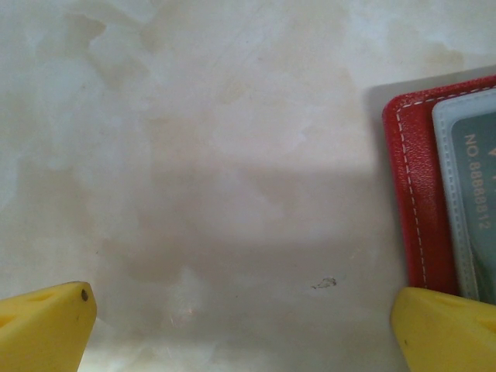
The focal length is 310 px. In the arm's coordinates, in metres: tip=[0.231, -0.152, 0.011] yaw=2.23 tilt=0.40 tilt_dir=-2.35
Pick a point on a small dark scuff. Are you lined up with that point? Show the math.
Small dark scuff: at (328, 282)
Going straight down, the gripper lands at: (246, 295)
Offset right in the image: about 0.026 m
Offset up in the image: about 0.005 m
Image right, in the arm's axes = (cos(yaw), sin(yaw)) = (cos(2.23), sin(2.23)) = (-0.612, 0.790)
Image up, in the arm's axes = (-sin(yaw), cos(yaw)) = (-0.790, -0.612)
Move = offset right * image right + offset up * image up = 0.026 * (-0.612, 0.790) + 0.005 * (-0.790, -0.612) = (-0.020, 0.017) m
New position = tip + move = (0.231, -0.152) + (-0.020, 0.017) = (0.211, -0.135) m
Distance to move = sqrt((-0.020)^2 + 0.017^2) = 0.026 m
Lined up (within 0.02 m)? 0.026 >= 0.02, so no
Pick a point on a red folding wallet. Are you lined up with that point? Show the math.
Red folding wallet: at (407, 115)
Going straight down, the gripper lands at: (246, 295)
Offset right in the image: about 0.044 m
Offset up in the image: about 0.054 m
Image right, in the arm's axes = (cos(yaw), sin(yaw)) = (cos(2.23), sin(2.23)) = (-0.612, 0.790)
Image up, in the arm's axes = (-sin(yaw), cos(yaw)) = (-0.790, -0.612)
Move = offset right * image right + offset up * image up = 0.044 * (-0.612, 0.790) + 0.054 * (-0.790, -0.612) = (-0.070, 0.002) m
New position = tip + move = (0.231, -0.152) + (-0.070, 0.002) = (0.161, -0.150) m
Distance to move = sqrt((-0.070)^2 + 0.002^2) = 0.070 m
Lined up (within 0.02 m)? 0.070 >= 0.02, so no
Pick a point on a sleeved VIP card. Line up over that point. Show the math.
Sleeved VIP card: at (463, 119)
Going straight down, the gripper lands at: (246, 295)
Offset right in the image: about 0.057 m
Offset up in the image: about 0.053 m
Image right, in the arm's axes = (cos(yaw), sin(yaw)) = (cos(2.23), sin(2.23)) = (-0.612, 0.790)
Image up, in the arm's axes = (-sin(yaw), cos(yaw)) = (-0.790, -0.612)
Move = offset right * image right + offset up * image up = 0.057 * (-0.612, 0.790) + 0.053 * (-0.790, -0.612) = (-0.077, 0.013) m
New position = tip + move = (0.231, -0.152) + (-0.077, 0.013) = (0.154, -0.139) m
Distance to move = sqrt((-0.077)^2 + 0.013^2) = 0.078 m
Lined up before moving (within 0.02 m)? 0.078 >= 0.02, so no
